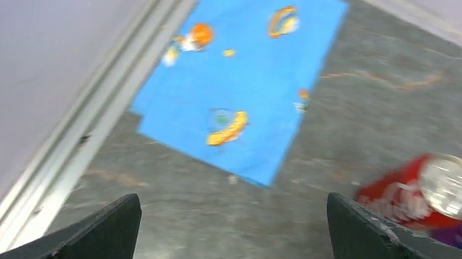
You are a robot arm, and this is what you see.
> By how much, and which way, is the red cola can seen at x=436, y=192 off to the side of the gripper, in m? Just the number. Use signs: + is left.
-0.166
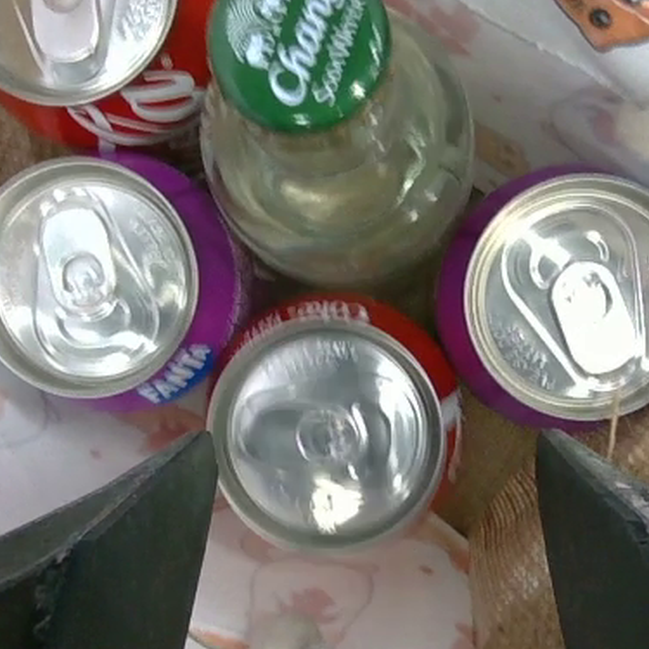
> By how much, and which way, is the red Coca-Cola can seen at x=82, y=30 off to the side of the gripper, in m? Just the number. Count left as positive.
0.063
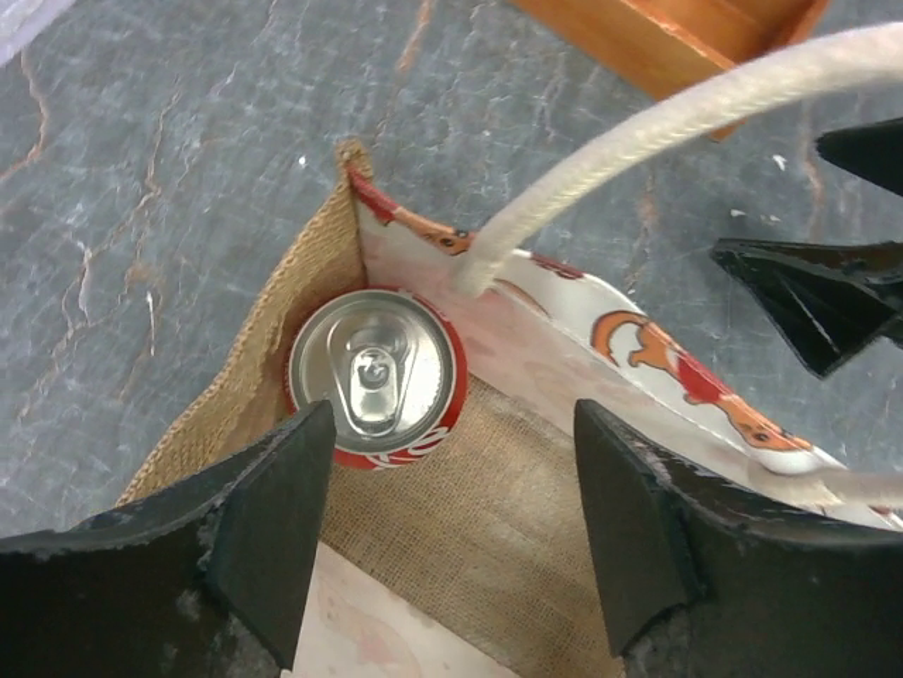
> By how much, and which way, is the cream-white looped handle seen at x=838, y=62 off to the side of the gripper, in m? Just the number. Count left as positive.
-0.064
